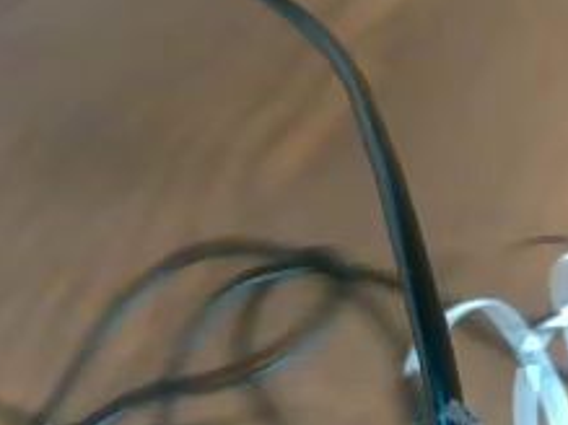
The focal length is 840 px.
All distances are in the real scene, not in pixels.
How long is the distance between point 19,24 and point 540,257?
31.8 centimetres

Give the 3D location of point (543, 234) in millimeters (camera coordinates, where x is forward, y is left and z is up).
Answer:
(419, -134, -11)

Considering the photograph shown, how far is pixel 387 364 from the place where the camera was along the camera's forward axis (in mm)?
409

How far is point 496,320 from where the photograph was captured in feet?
1.336

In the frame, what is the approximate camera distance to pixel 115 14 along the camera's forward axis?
1.650 ft

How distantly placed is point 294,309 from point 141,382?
0.265ft

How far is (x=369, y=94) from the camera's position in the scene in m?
0.452

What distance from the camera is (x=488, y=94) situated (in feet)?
1.479

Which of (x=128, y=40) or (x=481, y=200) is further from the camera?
(x=128, y=40)

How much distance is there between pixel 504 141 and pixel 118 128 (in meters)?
0.207

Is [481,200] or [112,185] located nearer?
[481,200]

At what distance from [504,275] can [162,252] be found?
17.5 centimetres

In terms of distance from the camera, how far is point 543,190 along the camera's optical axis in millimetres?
427

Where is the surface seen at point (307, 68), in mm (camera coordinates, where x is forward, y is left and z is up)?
(473, -15, 79)

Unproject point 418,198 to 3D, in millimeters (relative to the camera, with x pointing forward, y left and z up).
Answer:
(436, -71, 7)

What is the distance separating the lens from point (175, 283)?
441mm

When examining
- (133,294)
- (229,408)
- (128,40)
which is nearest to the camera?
(229,408)

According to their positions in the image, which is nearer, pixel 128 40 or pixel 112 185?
pixel 112 185

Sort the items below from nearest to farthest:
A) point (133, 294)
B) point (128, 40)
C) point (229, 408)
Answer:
point (229, 408) < point (133, 294) < point (128, 40)

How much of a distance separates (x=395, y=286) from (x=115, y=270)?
142 mm

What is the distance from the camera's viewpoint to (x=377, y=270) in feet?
1.398

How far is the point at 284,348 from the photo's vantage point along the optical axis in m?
0.420

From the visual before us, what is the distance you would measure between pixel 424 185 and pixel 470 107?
0.172ft
